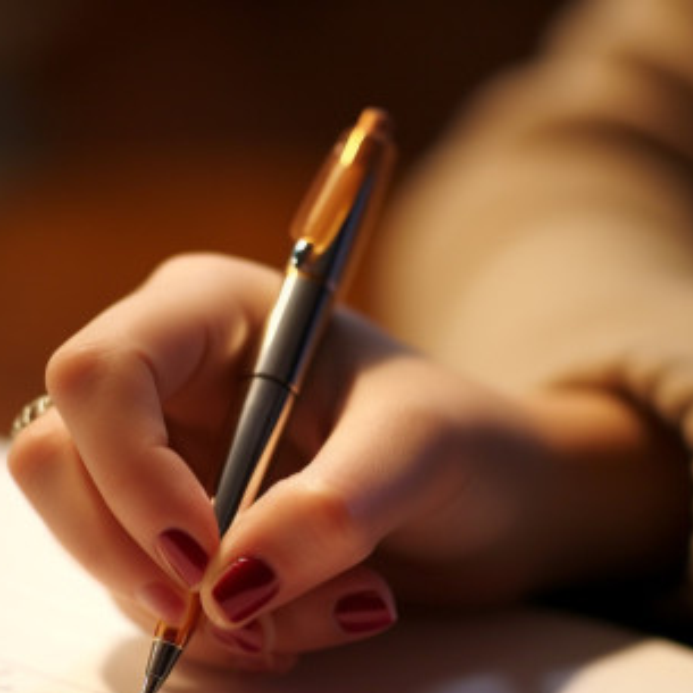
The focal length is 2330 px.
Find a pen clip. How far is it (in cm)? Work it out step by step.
Position in the image: (341, 196)
Endpoints: (307, 271), (380, 110)
Size in the image = √((380 − 307)² + (271 − 110)²) = 177 px
Real size ≈ 3.7 cm
Distance = focal length × real size / size in the image = 2330 × 3.7 / 177 = 48.7 cm
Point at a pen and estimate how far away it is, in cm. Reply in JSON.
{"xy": [291, 335], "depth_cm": 46.3}
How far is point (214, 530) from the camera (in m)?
0.434
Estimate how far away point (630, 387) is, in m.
0.531
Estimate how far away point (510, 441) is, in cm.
48.8
